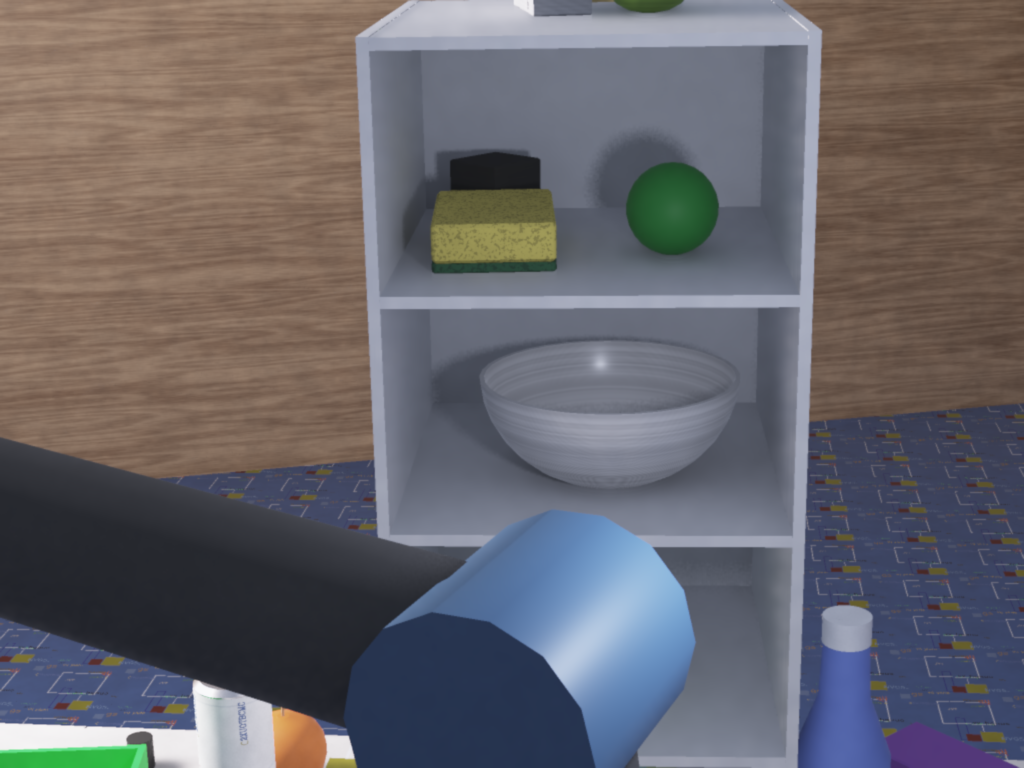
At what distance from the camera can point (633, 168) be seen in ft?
3.909

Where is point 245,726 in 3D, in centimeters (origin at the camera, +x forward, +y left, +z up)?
(117.5, 18.4, -23.6)

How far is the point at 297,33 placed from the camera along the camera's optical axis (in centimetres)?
409.2

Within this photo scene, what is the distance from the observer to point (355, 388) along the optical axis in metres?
4.372

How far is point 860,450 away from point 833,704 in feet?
11.381

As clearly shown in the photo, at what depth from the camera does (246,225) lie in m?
4.196

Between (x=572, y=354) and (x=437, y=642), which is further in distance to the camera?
(x=572, y=354)

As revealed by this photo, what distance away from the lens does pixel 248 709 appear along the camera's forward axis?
46.16 inches

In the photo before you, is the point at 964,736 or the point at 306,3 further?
the point at 306,3

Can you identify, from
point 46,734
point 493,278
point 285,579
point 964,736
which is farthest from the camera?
point 964,736

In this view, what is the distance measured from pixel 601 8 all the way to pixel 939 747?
55.7cm

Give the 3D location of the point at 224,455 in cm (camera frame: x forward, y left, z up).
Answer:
(434.9, 73.4, -18.3)

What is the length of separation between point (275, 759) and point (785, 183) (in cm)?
57.9

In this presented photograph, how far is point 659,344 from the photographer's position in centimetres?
115.3

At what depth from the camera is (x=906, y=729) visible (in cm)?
121.0

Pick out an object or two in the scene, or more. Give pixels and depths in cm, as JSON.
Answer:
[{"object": "ball", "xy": [672, 208], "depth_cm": 101.7}, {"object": "bowl", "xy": [610, 389], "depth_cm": 116.2}]

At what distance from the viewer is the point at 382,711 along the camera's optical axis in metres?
0.492

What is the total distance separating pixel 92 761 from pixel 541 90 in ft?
1.861
